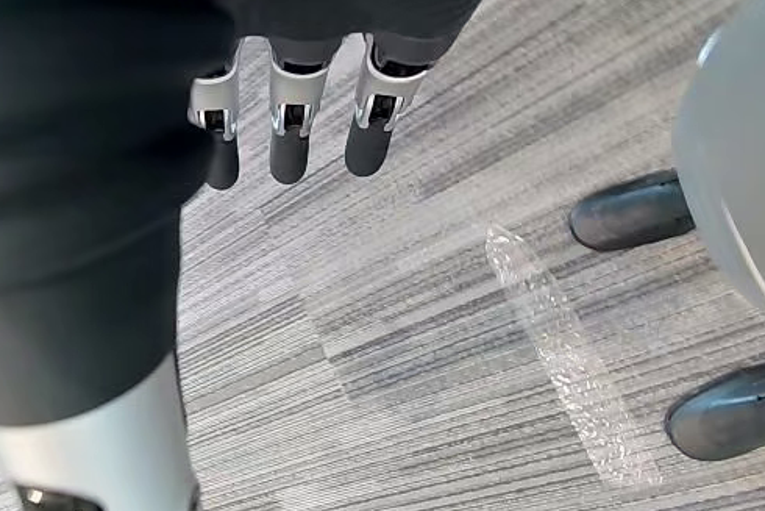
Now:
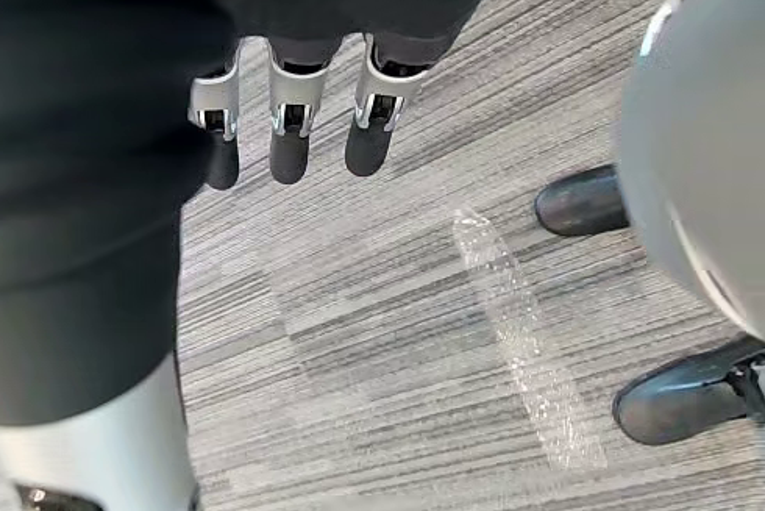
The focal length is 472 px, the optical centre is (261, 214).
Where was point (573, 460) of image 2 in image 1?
[627, 478]
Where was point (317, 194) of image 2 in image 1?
[347, 219]
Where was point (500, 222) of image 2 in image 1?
[533, 239]
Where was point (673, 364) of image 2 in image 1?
[726, 378]
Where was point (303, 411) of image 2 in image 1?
[347, 433]
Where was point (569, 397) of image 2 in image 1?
[618, 414]
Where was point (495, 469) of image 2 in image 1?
[546, 488]
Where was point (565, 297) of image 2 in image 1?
[607, 312]
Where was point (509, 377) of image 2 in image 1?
[554, 395]
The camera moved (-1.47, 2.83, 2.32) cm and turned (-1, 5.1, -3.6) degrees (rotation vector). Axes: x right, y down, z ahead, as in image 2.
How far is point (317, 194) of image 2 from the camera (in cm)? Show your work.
Match in image 1: (347, 219)
Lens distortion: small
Without the rotation = (347, 219) rotated by (1, -5.1, 3.6) degrees = (304, 215)
Parallax in y = 215 - 194 = 21 px
Pixels from centre = 215 - 214 = 1 px
Depth = (focal length × move down - pixels from centre × move ahead) / parallax = (472 × 2.83 - 1 × 2.32) / 21 = (1335.76 - 2.32) / 21 = 1333.44 / 21 = 63.5 cm
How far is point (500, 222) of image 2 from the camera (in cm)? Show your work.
Match in image 1: (533, 239)
Lens distortion: small
Without the rotation = (533, 239) rotated by (1, -5.1, 3.6) degrees = (478, 245)
Parallax in y = 245 - 222 = 23 px
Pixels from centre = 245 - 214 = 31 px
Depth = (focal length × move down - pixels from centre × move ahead) / parallax = (472 × 2.83 - 31 × 2.32) / 23 = (1335.76 - 71.92) / 23 = 1263.84 / 23 = 54.9 cm
